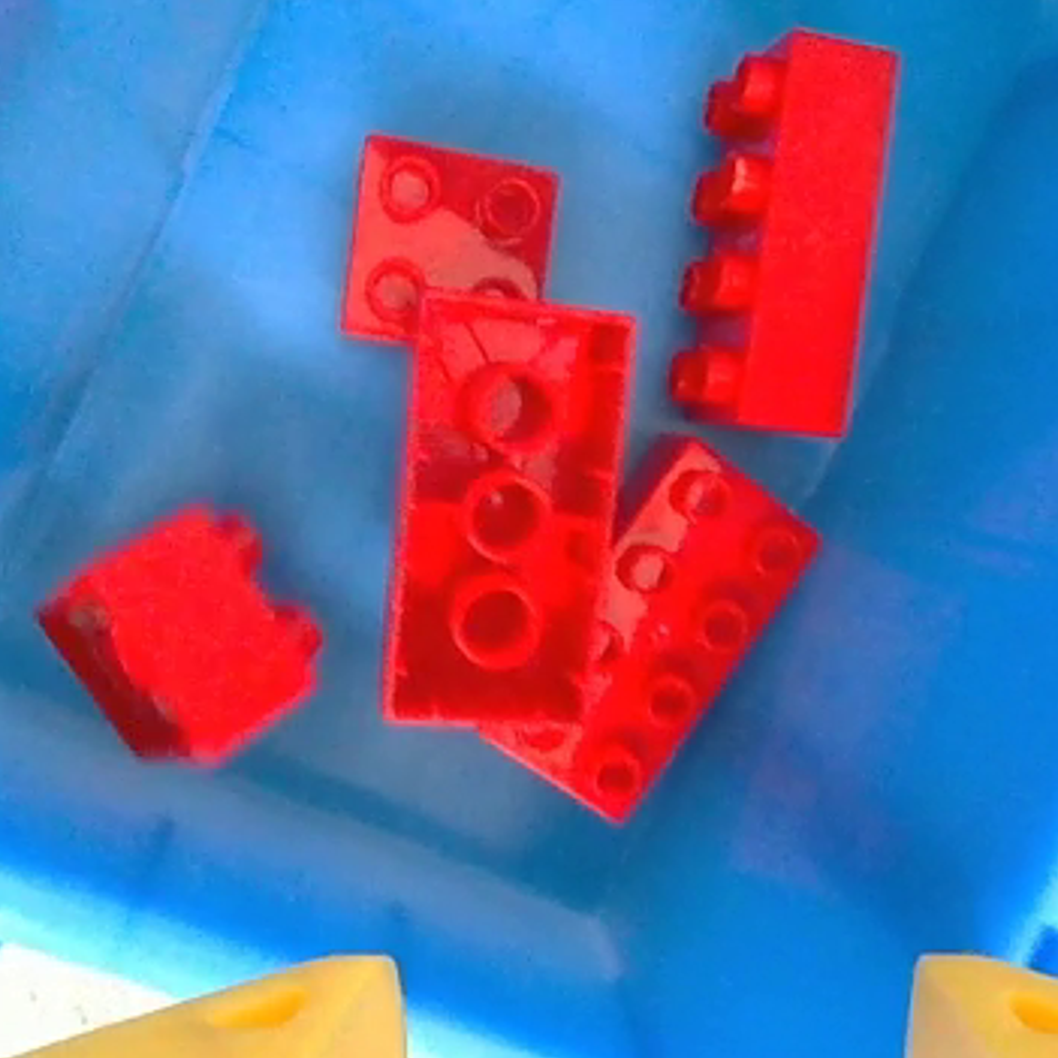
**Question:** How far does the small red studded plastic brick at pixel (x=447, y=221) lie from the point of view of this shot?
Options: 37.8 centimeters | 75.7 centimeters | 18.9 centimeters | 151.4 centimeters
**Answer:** 18.9 centimeters

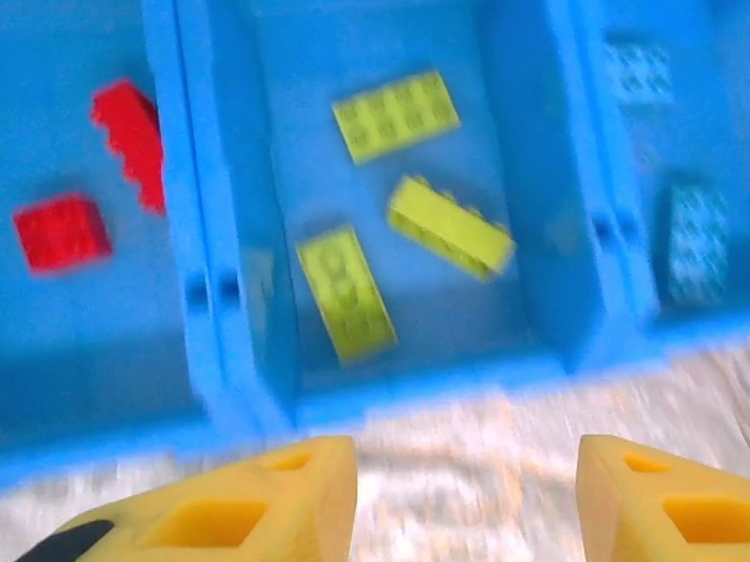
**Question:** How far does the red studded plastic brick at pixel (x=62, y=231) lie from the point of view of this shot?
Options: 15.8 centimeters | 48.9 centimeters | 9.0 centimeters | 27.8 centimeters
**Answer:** 27.8 centimeters

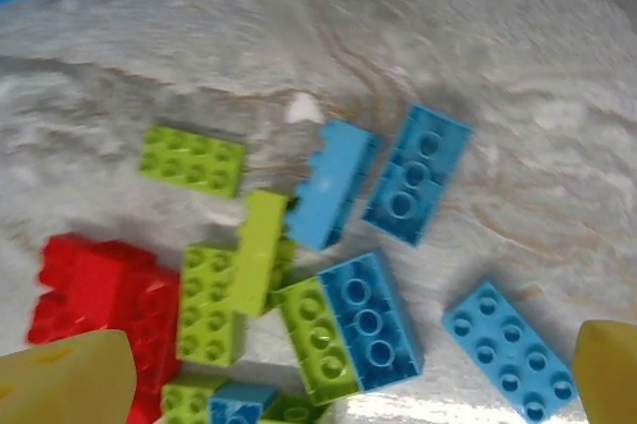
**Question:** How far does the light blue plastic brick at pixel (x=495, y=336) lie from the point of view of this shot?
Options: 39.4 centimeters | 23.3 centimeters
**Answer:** 23.3 centimeters

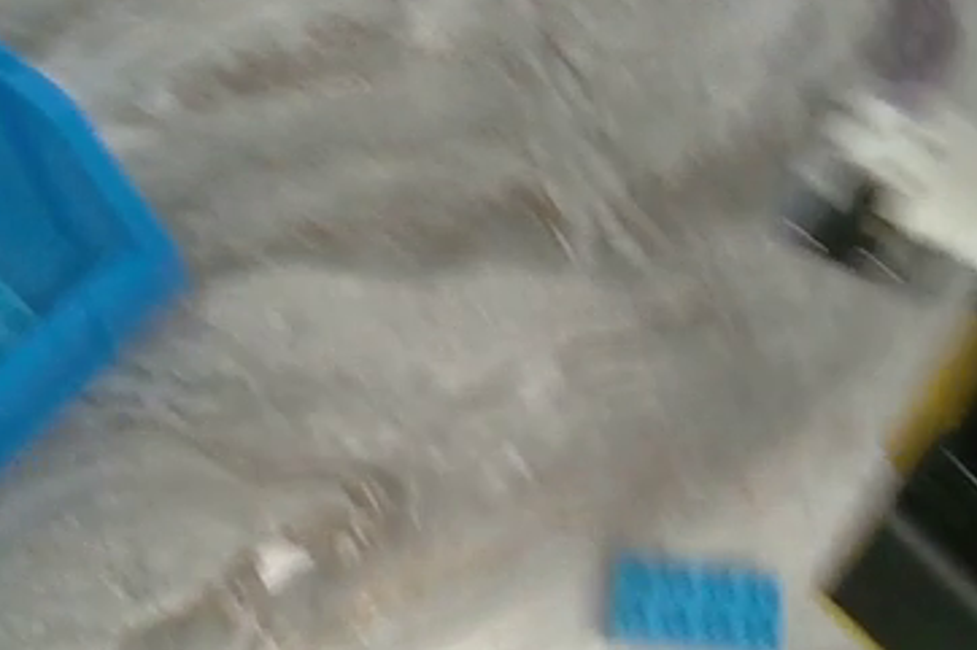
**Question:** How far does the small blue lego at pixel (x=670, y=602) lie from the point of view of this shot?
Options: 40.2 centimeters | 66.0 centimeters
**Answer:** 40.2 centimeters

